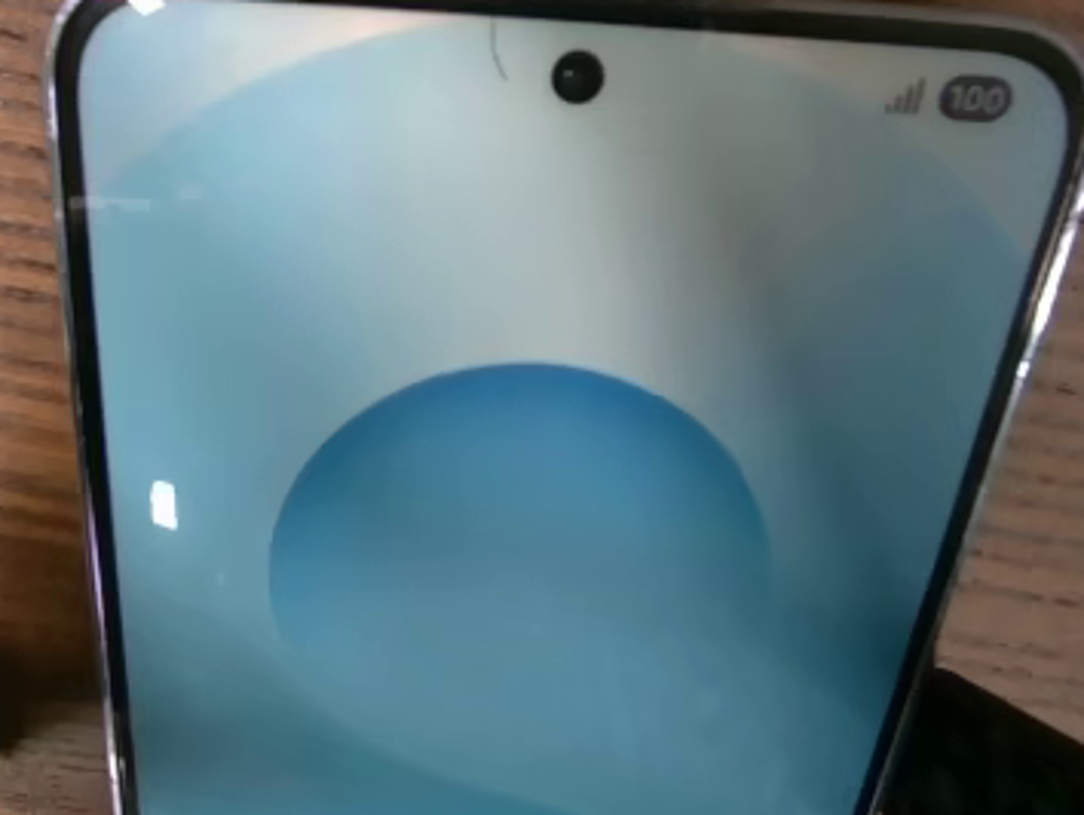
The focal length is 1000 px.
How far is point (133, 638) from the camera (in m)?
0.084
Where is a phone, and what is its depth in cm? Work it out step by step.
Position in the image: (561, 268)
Opposite edges: (81, 433), (999, 433)
Size in the image = 999 - 81 = 918 px
Physical size ≈ 7.1 cm
Distance from the camera = focal length × physical size / size in the image = 1000 × 7.1 / 918 = 7.7 cm
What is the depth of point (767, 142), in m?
0.067
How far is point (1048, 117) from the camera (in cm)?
6.7
